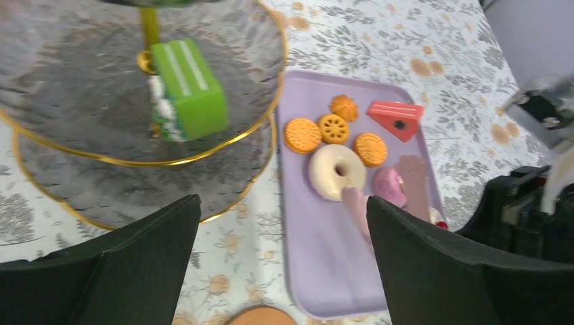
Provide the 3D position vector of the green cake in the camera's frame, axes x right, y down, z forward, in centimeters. (-5.8, -4.2, 16.9)
